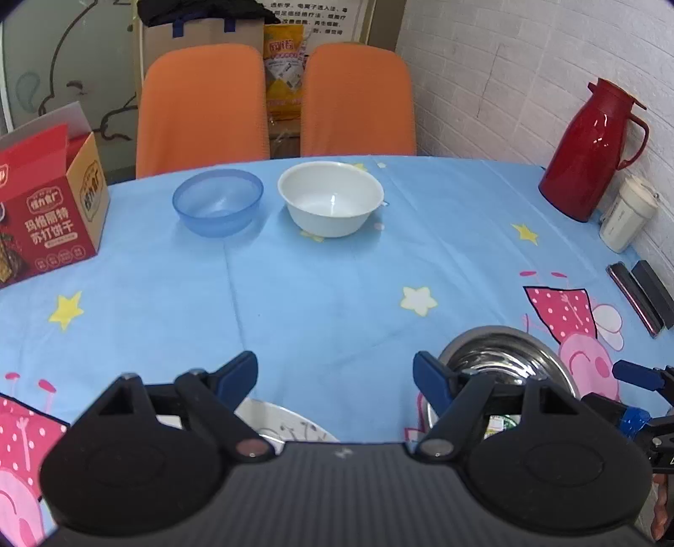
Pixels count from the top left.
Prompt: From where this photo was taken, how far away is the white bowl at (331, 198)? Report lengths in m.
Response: 0.38 metres.

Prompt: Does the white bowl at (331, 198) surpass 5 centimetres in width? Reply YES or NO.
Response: YES.

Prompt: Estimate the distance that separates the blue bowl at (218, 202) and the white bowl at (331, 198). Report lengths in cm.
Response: 14 centimetres.

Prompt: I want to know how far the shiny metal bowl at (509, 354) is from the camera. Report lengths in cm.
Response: 24 centimetres.

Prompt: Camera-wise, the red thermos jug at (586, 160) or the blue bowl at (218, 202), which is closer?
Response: The blue bowl.

